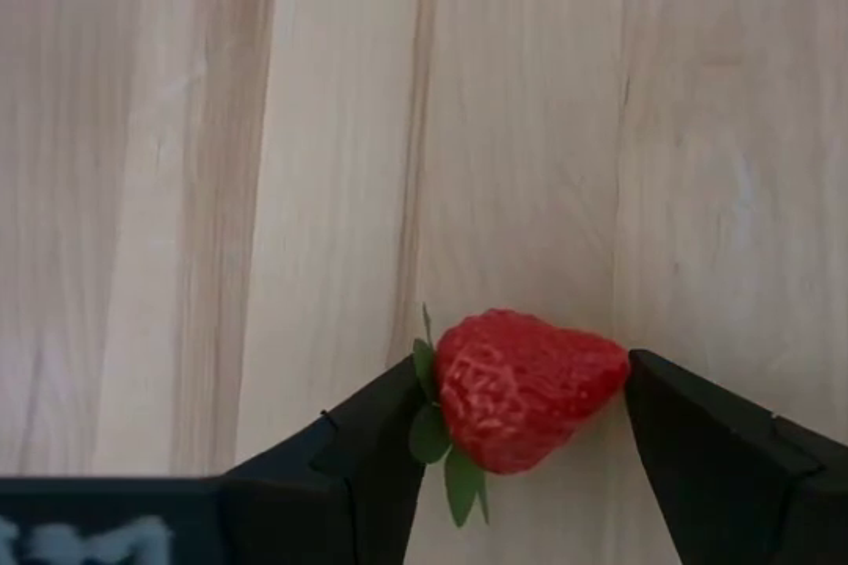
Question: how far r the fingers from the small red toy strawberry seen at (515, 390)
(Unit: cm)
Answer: 2.0 cm

